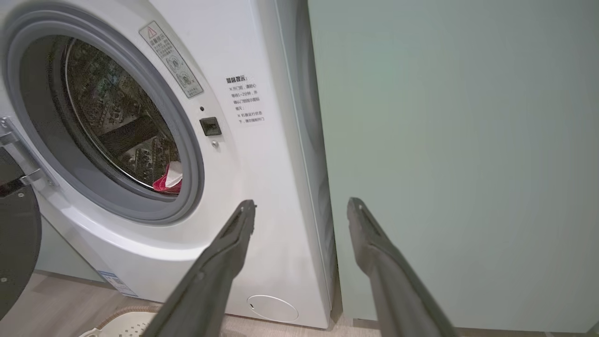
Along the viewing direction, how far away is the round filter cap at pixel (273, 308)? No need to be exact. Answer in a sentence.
The depth is 46 centimetres.
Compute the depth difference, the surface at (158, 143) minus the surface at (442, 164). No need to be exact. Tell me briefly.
by 42 centimetres
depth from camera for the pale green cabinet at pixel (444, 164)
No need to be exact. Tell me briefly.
About 23 centimetres from the camera.
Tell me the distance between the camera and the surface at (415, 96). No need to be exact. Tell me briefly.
20 centimetres or so.
